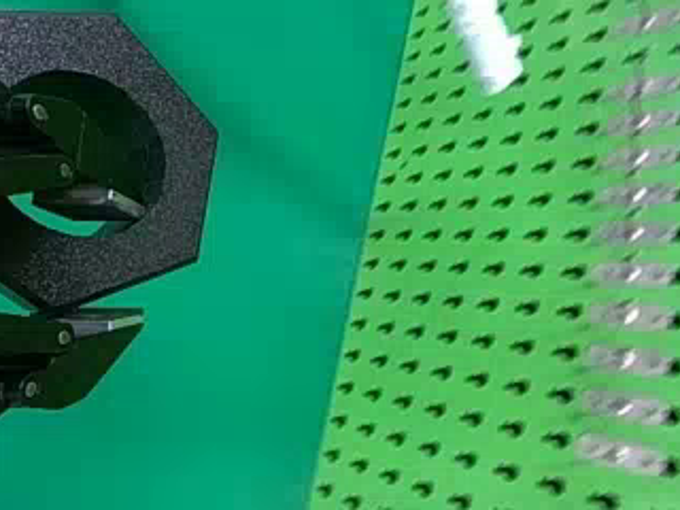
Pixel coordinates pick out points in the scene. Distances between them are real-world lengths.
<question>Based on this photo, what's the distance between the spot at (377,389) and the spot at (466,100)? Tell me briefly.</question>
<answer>Close to 18.9 in.</answer>
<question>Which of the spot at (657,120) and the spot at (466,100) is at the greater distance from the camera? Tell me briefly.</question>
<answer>The more distant is the spot at (466,100).</answer>
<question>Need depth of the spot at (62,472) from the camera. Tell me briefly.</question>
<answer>It's 18.5 in away.</answer>
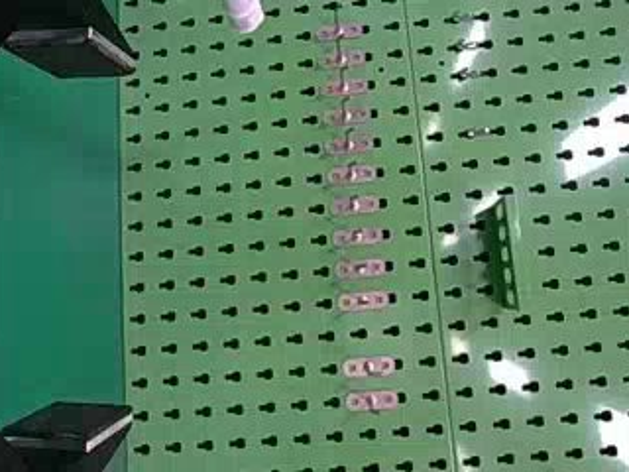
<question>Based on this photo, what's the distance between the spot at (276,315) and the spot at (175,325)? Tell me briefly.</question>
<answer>Close to 6.4 in.</answer>
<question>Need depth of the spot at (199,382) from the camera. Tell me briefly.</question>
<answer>It's 27.0 in away.</answer>
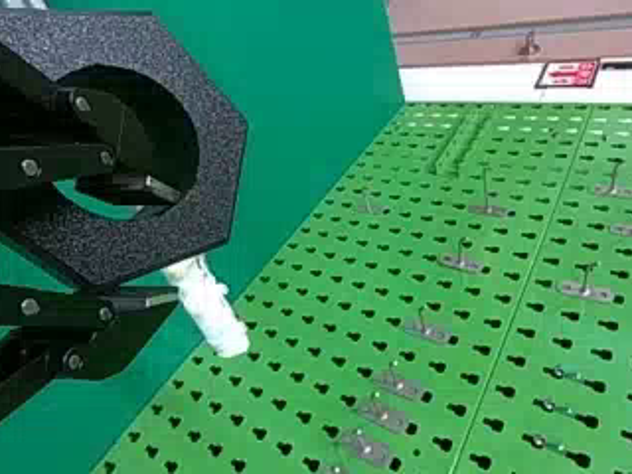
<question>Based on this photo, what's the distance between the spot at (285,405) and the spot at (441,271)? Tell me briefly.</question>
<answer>Close to 13.6 in.</answer>
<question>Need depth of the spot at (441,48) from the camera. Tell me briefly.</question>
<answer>It's 73.5 in away.</answer>
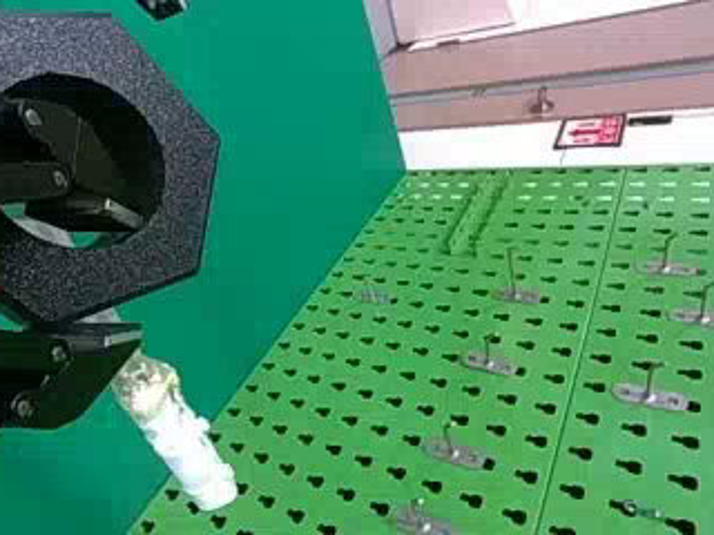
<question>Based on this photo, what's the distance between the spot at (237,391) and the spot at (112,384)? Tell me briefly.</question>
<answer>Close to 20.3 in.</answer>
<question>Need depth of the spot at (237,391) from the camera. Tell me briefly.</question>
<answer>It's 32.1 in away.</answer>
